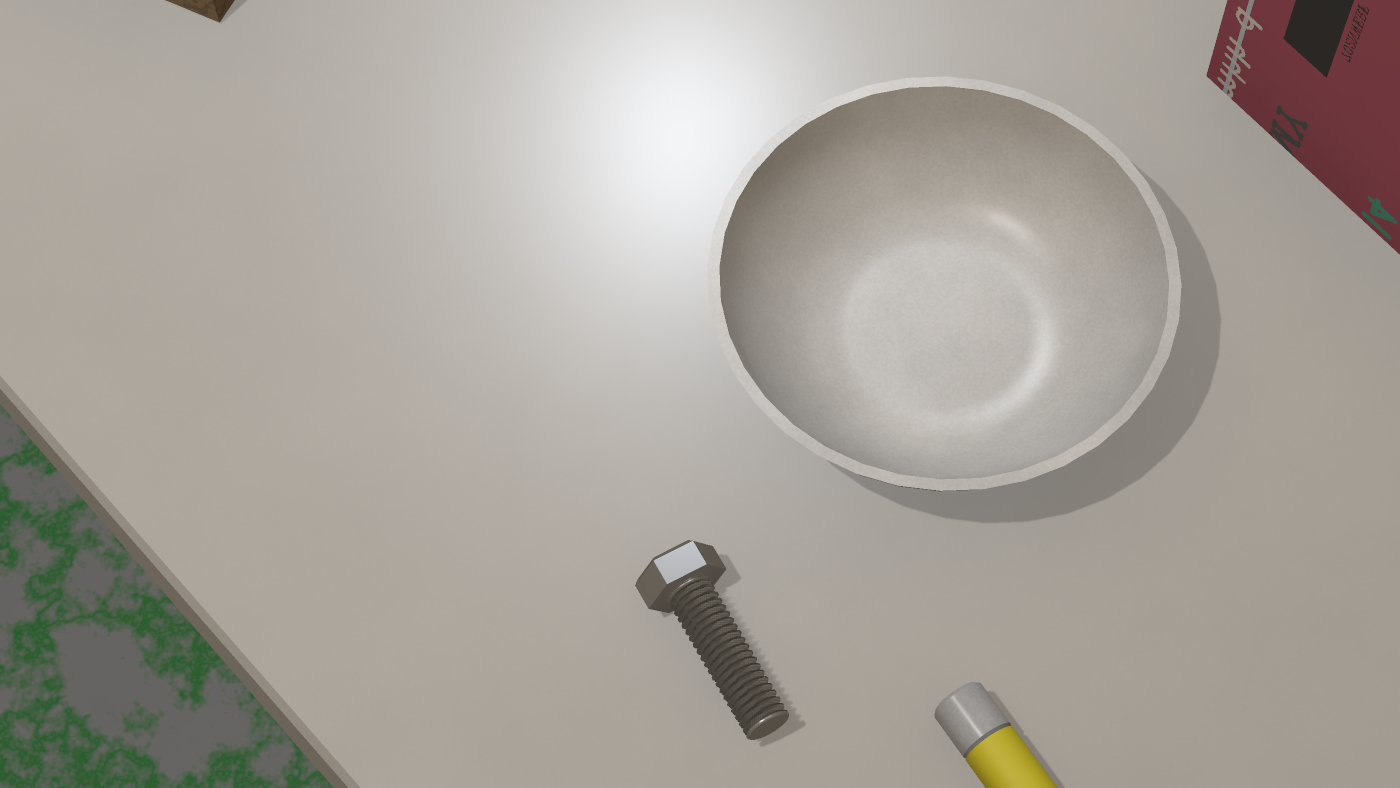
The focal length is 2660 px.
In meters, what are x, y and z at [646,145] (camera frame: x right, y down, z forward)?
(-0.014, -0.067, 0.715)

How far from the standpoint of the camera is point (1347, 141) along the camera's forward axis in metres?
0.683

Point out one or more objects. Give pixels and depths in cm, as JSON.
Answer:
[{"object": "bolt", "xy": [713, 632], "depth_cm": 63.6}]

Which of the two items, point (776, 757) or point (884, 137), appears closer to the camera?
point (776, 757)

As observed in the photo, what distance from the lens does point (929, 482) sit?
63.5cm

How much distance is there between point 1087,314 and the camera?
2.233 ft

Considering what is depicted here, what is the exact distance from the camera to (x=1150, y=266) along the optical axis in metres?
0.668

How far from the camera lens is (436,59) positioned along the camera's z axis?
2.389 ft

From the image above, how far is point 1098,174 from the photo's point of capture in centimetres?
68.0

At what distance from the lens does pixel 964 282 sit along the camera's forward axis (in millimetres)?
690

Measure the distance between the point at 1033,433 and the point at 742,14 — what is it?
0.152 meters

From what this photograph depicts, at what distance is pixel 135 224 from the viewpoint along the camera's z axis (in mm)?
707

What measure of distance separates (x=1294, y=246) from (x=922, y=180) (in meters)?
0.099

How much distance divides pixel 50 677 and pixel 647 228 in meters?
0.846

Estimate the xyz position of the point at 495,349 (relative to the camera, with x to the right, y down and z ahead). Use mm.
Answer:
(-53, -12, 688)

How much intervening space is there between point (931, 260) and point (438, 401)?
0.133m
